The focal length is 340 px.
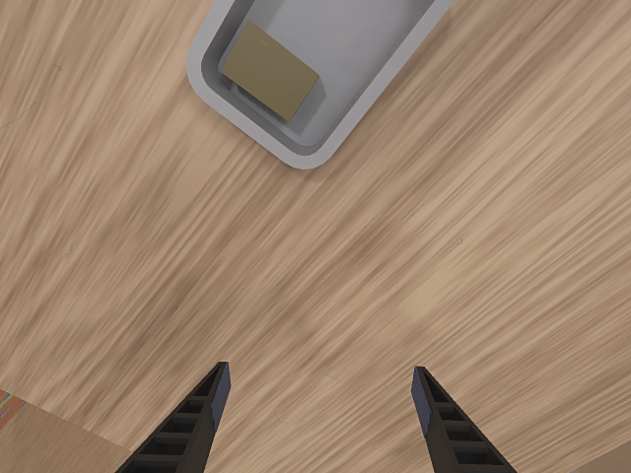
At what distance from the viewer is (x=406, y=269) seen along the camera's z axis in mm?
242

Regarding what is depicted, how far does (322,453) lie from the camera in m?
0.33

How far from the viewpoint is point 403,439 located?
12.46 inches

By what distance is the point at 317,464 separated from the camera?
0.33m

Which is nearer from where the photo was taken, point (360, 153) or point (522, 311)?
point (360, 153)

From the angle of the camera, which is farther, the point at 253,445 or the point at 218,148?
the point at 253,445

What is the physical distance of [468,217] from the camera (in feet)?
0.74

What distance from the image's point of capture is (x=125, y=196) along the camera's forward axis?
0.22 m

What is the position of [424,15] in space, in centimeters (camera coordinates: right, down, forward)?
(4.8, -9.8, 15.1)

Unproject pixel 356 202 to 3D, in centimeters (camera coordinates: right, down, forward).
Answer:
(2.6, -2.2, 22.2)

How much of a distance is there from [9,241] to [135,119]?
13.3 centimetres

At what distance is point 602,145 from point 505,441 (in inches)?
10.54

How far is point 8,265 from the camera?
24.5 cm

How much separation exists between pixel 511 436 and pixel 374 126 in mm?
306

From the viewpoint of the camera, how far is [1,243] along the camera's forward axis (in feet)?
0.78

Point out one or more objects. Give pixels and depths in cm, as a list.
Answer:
- tray (326, 48): 18.3 cm
- block (269, 71): 16.8 cm

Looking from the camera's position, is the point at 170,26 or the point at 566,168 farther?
the point at 566,168

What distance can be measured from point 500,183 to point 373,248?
89mm
